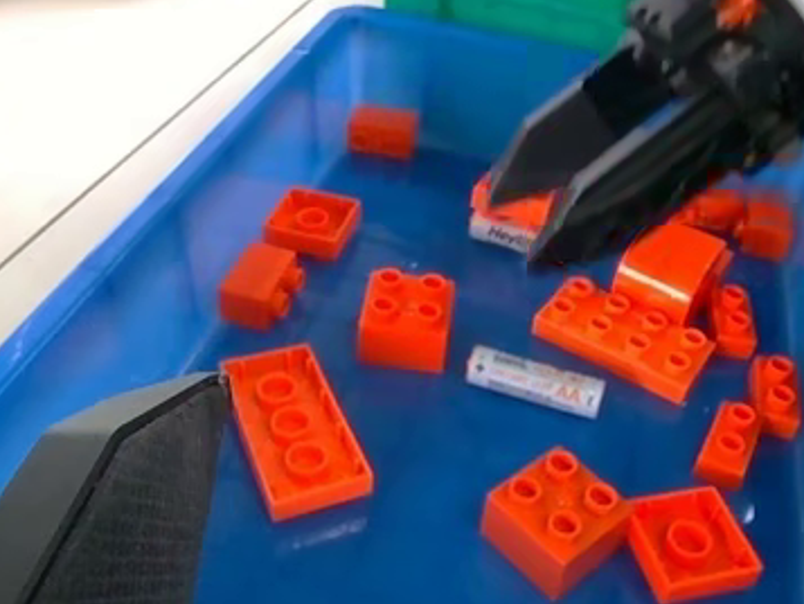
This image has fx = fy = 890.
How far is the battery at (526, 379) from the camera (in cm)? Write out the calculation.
Real size ~ 4.4 cm
Endpoints: (467, 362), (599, 400)
Size in the image = sqrt((599 - 467)**2 + (400 - 362)**2) = 137 px
Distance from the camera = focal length * real size / size in the image = 890 * 4.4 / 137 = 28.6 cm
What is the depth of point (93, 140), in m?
0.395
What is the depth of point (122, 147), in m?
0.393
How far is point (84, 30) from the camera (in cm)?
48.3
